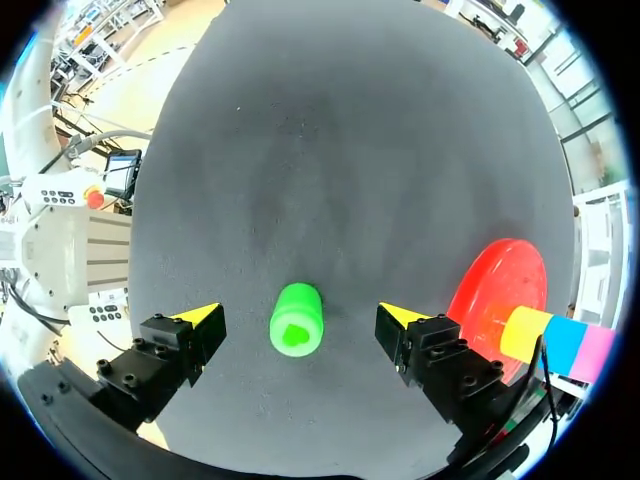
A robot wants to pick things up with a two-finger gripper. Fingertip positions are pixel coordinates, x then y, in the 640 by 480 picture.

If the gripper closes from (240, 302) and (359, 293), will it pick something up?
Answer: Yes

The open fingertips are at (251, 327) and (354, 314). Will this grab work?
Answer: Yes

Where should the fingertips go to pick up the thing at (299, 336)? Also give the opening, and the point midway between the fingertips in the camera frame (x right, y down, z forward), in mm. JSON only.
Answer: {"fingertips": [[259, 303], [339, 317]], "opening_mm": 44, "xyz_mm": [-5, 42, 108]}

